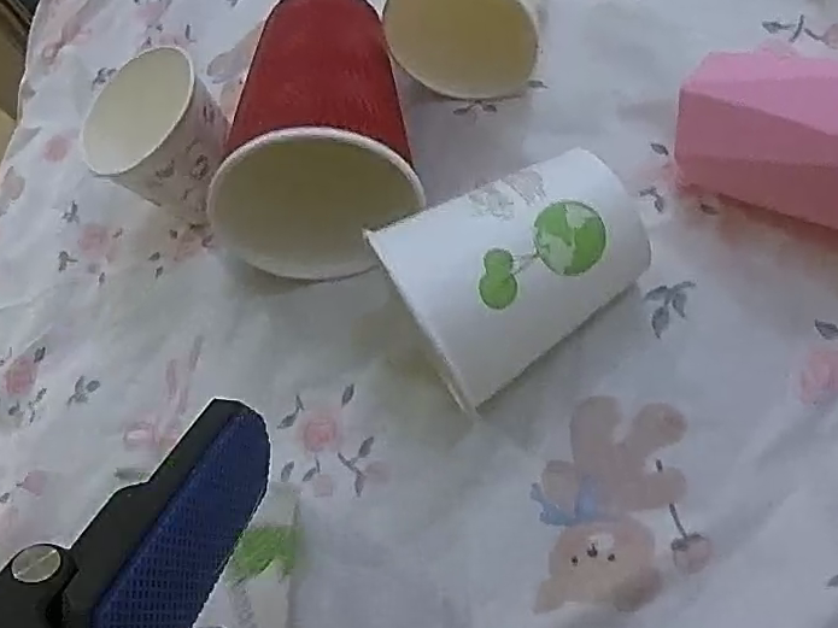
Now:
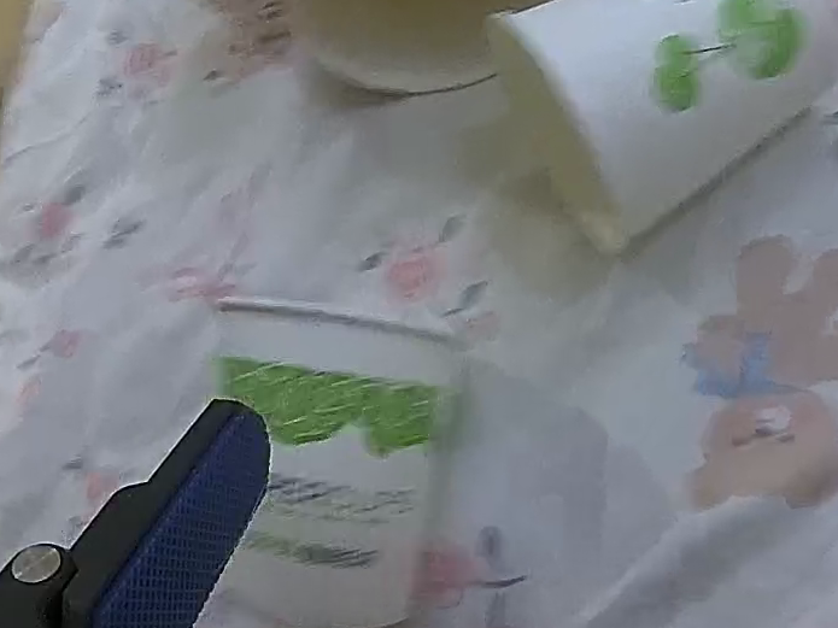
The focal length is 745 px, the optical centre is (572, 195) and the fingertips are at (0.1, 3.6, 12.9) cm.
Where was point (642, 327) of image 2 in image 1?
[498, 470]
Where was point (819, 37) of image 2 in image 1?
[622, 235]
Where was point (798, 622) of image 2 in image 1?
out of view
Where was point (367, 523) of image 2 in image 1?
out of view
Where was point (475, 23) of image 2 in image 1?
[363, 225]
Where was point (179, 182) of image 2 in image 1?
[130, 349]
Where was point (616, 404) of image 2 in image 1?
[479, 532]
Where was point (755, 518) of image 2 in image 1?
[589, 621]
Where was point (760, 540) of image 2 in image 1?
out of view
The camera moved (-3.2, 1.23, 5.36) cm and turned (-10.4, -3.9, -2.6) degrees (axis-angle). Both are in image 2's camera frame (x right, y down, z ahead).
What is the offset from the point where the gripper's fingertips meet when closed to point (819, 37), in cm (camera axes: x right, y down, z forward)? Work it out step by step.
Same point in image 1: (622, 235)
Lens distortion: too large to triangulate
Depth by eye: about 18.9 cm
Right of the camera: about 6.6 cm
Down from the camera: about -4.2 cm
Offset = (right, down, depth) - fingertips = (6.6, -4.2, 18.9) - (0.1, 3.6, 12.9) = (6.5, -7.8, 6.0) cm
Would the fingertips close on that exact spot? no
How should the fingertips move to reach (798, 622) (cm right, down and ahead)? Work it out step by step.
Same point in image 1: out of view, so can't triangulate
Depth by eye: about 15.9 cm
Right of the camera: about 5.7 cm
Down from the camera: about 10.8 cm
Offset = (right, down, depth) - fingertips = (5.7, 10.8, 15.9) - (0.1, 3.6, 12.9) = (5.6, 7.2, 3.0) cm
Would the fingertips close on that exact spot? no
